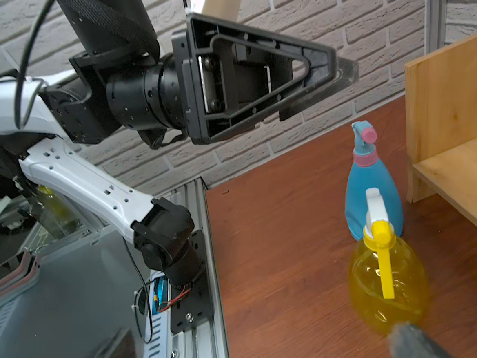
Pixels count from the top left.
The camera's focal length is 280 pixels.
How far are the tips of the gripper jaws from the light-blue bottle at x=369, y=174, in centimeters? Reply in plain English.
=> The distance from the fingertips to the light-blue bottle at x=369, y=174 is 32.0 centimeters.
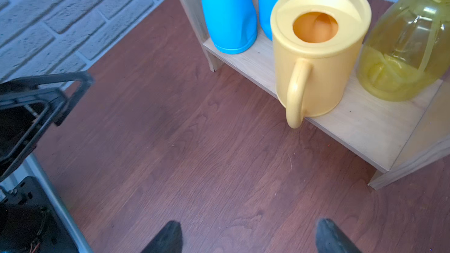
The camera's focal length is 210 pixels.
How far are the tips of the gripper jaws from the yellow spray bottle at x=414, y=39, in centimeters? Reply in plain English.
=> The distance from the fingertips to the yellow spray bottle at x=414, y=39 is 22.8 centimeters.
